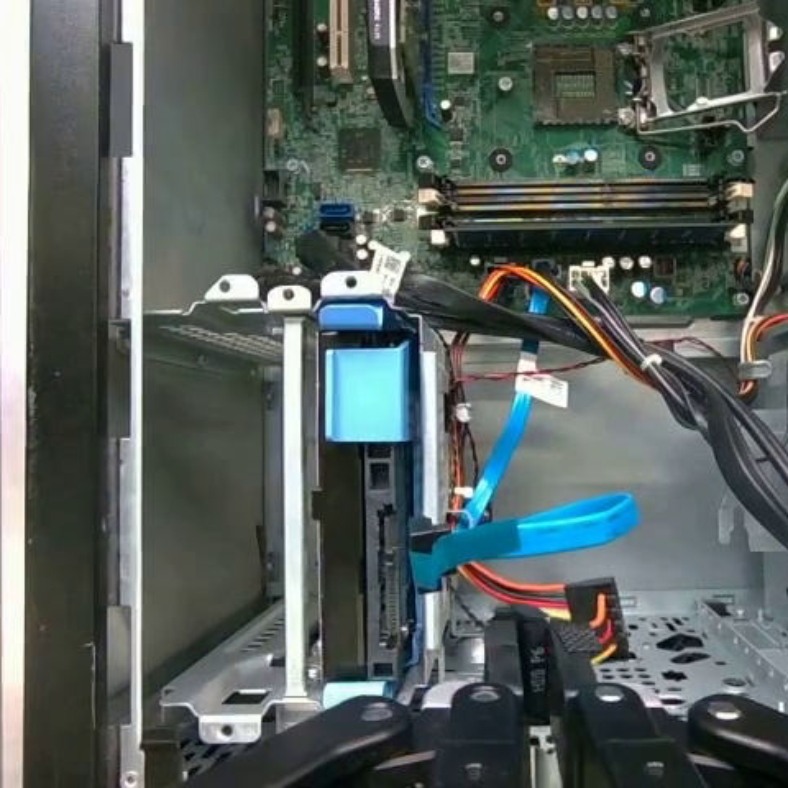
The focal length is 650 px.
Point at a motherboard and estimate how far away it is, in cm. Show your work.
Position in the image: (458, 135)
Opposite edges: (266, 159), (749, 159)
Size in the image = 749 - 266 = 483 px
Actual size: about 24.3 cm
Distance = focal length * actual size / size in the image = 650 * 24.3 / 483 = 32.7 cm
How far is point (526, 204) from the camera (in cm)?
31.8
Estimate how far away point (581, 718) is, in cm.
10.7
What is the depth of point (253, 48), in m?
0.32
